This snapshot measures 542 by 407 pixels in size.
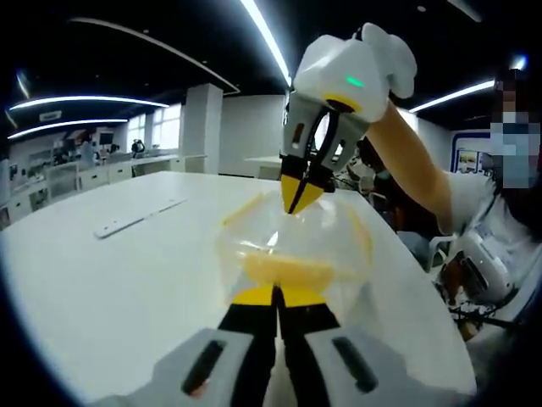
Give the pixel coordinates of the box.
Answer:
(292, 255)

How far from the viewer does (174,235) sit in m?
0.28

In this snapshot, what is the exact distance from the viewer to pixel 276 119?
468.2 centimetres

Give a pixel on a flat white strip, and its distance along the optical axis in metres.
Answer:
(140, 216), 0.330 metres

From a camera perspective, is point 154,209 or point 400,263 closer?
point 400,263

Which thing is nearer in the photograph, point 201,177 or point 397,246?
point 397,246

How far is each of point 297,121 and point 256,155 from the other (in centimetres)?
503.1

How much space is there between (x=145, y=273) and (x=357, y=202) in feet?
2.05

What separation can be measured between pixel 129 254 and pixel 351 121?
34.2cm

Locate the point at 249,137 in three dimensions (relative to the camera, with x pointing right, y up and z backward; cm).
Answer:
(-75.3, 189.4, -491.2)

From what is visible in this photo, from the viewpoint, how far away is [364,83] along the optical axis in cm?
8.3

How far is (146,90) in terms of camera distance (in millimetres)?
3061

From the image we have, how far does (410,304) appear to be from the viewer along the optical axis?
14.5cm

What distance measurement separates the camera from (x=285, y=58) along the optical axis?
259.2 cm

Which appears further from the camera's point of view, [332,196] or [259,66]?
[259,66]

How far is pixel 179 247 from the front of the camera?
248mm

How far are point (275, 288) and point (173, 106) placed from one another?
6600mm

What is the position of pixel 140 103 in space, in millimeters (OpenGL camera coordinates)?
(-4183, 3094, -3665)

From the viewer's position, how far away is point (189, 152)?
13.213 feet
